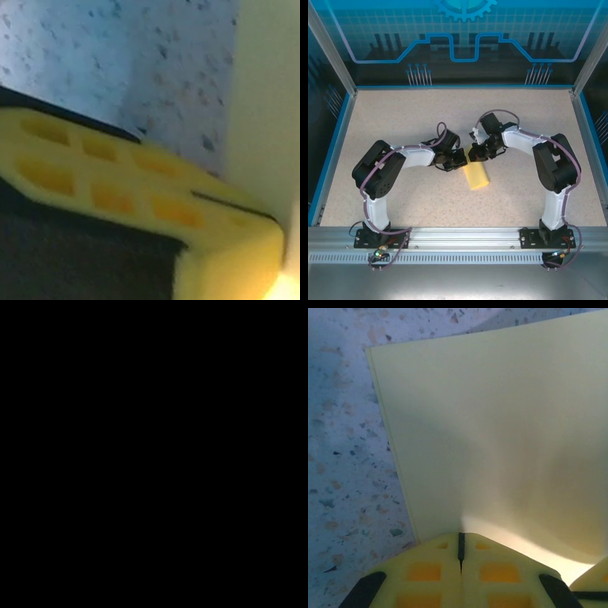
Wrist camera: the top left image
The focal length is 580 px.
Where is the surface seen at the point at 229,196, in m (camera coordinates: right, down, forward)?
(0.017, 0.010, 0.120)

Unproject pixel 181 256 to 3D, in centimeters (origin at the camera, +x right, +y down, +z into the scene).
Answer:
(0.5, 1.6, 8.8)

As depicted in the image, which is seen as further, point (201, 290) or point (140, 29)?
point (140, 29)

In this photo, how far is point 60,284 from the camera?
84mm

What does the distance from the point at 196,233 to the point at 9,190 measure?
0.031 m

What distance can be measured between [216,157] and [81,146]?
0.033 meters

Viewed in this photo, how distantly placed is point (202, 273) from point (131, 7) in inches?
2.91

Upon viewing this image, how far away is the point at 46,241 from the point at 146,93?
67 millimetres

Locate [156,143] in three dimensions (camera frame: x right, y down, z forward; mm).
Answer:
(2, -1, 142)

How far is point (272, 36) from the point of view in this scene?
116mm

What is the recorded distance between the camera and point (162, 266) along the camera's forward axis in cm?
8.7

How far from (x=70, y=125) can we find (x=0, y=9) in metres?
0.070

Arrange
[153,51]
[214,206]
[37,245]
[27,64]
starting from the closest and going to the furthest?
1. [37,245]
2. [214,206]
3. [153,51]
4. [27,64]

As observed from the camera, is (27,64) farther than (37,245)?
Yes

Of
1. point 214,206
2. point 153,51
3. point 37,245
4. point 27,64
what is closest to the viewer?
point 37,245

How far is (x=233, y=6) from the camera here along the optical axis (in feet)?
0.396

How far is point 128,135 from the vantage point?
0.129 m

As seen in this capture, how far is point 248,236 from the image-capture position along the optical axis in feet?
0.344

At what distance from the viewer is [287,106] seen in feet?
0.381

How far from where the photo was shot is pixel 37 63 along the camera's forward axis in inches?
6.62

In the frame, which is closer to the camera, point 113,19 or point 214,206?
point 214,206

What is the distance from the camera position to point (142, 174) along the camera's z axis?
11.1 centimetres

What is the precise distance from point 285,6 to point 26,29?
83 millimetres
